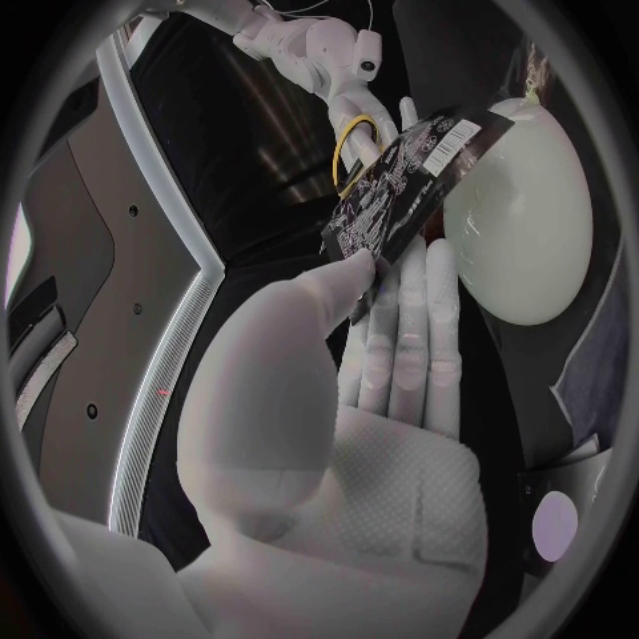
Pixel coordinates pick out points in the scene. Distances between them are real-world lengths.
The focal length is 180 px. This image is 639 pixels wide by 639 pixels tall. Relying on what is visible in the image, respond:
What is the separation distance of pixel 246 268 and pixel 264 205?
1.664 feet

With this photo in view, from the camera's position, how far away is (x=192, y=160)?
1082 mm

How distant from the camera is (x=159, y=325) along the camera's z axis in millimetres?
1108

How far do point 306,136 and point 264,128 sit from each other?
0.31m

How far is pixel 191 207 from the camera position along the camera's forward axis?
51.49 inches

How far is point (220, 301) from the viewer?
1.52 metres

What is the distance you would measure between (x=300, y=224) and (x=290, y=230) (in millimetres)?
100

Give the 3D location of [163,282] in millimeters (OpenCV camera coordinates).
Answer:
(-1281, -228, 1135)

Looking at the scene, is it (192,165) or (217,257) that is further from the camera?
(217,257)

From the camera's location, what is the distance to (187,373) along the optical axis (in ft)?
3.94

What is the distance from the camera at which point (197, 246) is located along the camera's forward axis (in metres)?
1.42

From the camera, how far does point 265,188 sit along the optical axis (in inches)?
49.98

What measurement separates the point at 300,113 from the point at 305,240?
0.76 metres

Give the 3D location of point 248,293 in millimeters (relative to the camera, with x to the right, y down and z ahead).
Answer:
(-580, -157, 1378)

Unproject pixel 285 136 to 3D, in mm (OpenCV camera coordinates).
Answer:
(-248, -1023, 1025)

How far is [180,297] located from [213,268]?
0.43 meters

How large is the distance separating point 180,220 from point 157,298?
0.58 meters

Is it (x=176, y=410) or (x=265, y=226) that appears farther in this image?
(x=265, y=226)

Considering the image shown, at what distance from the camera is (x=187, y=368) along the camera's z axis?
4.050 ft

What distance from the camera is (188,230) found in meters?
1.31
